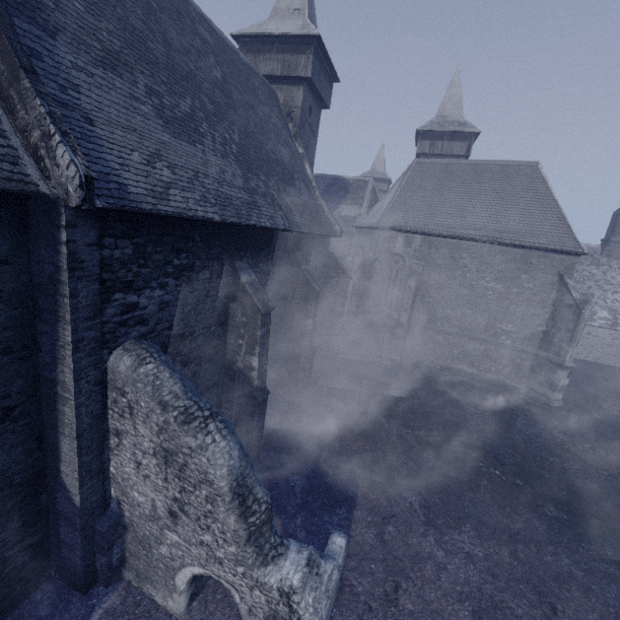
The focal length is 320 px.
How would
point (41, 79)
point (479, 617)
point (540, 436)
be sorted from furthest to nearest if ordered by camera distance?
point (540, 436) > point (479, 617) > point (41, 79)

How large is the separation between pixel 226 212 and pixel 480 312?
15.3 metres

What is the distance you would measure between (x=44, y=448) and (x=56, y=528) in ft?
5.37

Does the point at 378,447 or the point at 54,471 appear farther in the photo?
the point at 378,447

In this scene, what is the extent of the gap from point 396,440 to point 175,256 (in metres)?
9.85

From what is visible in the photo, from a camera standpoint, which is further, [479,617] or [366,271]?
[366,271]

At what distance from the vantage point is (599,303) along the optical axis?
25.3 m

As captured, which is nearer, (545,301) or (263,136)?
(263,136)

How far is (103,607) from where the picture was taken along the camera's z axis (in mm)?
5653

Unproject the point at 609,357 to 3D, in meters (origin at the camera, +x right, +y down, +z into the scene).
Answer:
(23.27, 3.67, 24.52)

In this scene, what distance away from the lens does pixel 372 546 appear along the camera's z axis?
7468mm

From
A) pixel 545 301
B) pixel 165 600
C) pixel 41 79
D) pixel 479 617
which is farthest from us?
pixel 545 301

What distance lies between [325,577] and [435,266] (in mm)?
16093

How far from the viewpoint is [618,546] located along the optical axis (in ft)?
27.6

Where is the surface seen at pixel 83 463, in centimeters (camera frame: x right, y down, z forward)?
(-372, 252, 518)

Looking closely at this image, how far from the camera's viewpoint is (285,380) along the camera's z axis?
1330cm

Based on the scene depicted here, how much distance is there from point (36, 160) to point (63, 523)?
235 inches

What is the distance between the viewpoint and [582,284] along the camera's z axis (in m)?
26.4

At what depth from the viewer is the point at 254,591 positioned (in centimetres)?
481

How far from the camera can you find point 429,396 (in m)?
15.3

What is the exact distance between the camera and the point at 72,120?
174 inches

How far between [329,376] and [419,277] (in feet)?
24.4

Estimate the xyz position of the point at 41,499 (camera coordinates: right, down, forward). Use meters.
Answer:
(-4.64, 3.27, 5.46)
